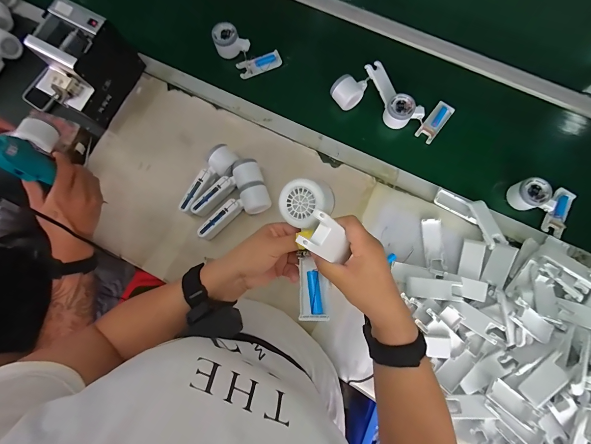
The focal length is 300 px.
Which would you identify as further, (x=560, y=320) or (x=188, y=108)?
(x=188, y=108)

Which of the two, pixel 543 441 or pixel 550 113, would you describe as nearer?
pixel 543 441

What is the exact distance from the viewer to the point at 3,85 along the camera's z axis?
2.325 feet

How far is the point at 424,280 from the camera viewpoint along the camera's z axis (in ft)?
1.897

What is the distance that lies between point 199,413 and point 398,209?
51.6 cm

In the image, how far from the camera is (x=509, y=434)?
52.0cm

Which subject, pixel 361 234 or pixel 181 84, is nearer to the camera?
pixel 361 234

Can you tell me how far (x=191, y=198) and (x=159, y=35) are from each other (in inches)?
25.25

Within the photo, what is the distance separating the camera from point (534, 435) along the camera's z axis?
493 millimetres

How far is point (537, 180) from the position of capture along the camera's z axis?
57.9 cm

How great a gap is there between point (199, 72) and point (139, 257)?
2.423ft

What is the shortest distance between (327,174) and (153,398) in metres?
0.514

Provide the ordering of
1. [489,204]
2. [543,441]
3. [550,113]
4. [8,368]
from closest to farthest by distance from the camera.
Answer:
[8,368]
[543,441]
[489,204]
[550,113]

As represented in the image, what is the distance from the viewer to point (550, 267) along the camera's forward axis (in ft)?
1.801

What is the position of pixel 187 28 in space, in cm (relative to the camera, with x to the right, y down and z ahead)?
(-34.7, -62.0, 94.8)

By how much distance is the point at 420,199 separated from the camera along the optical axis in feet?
2.041

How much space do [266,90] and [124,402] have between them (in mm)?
661

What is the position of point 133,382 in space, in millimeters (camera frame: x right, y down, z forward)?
(-122, 121, 223)

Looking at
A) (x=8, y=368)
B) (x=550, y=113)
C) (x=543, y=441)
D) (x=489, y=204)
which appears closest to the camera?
(x=8, y=368)

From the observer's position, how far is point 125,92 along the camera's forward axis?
0.674 meters

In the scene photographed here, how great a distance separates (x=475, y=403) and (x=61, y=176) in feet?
2.595

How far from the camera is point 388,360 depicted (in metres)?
0.332

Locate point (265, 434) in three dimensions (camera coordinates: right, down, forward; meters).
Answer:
(-0.023, 0.163, 0.226)
